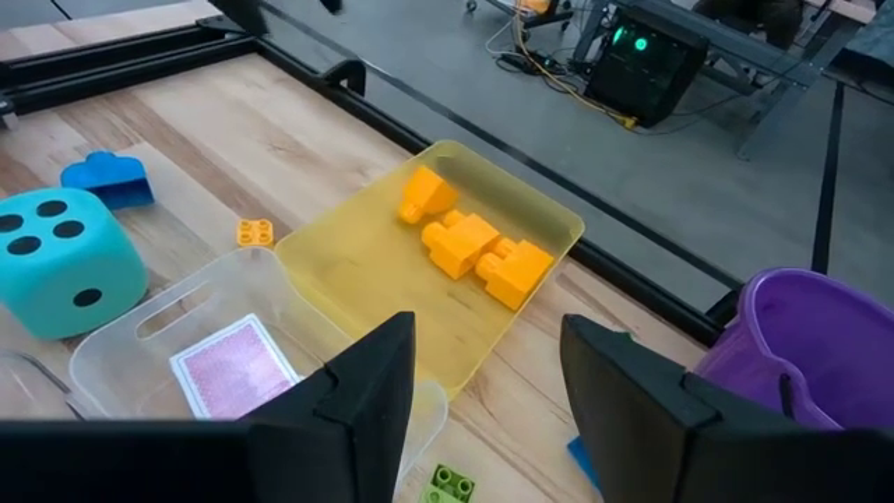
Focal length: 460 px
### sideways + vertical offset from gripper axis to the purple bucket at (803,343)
Right: 0.309 metres / down: 0.162 metres

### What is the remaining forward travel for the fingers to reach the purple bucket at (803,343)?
0.255 metres

